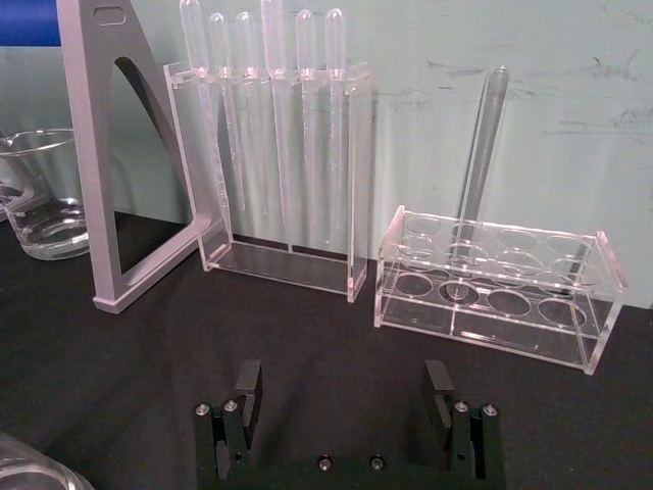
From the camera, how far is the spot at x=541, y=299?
0.326m
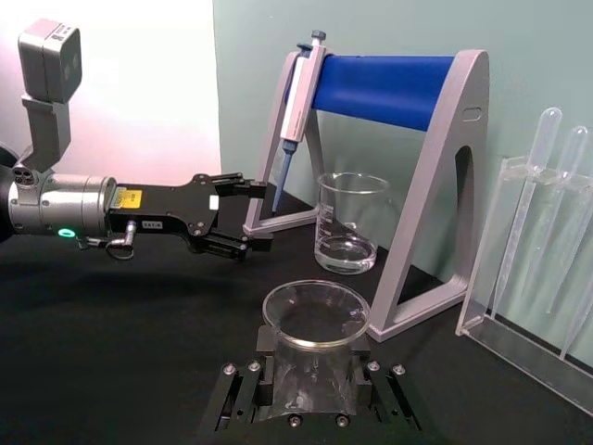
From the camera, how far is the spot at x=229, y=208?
0.687m
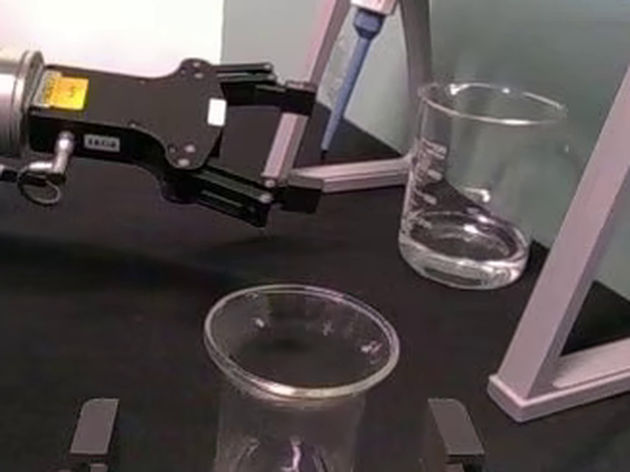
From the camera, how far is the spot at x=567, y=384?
0.402m
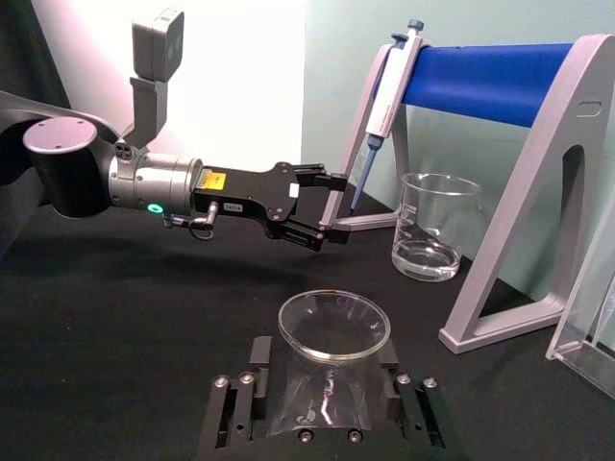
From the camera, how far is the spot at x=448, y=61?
0.404m
